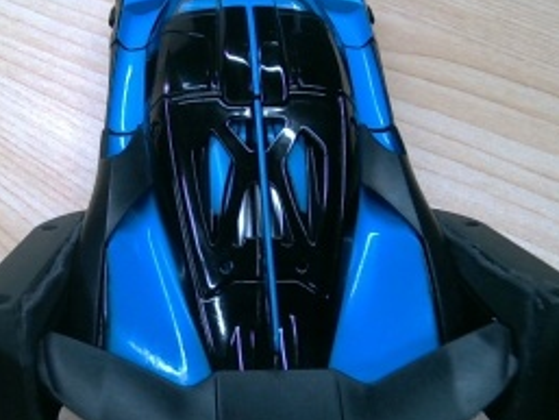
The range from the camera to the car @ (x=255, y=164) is 7.5 cm.
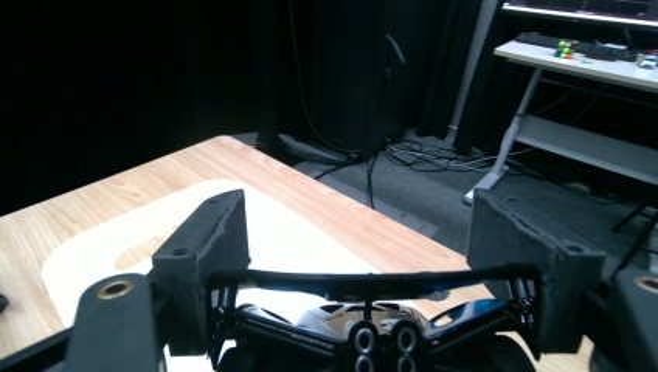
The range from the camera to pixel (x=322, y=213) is 56.4 cm.
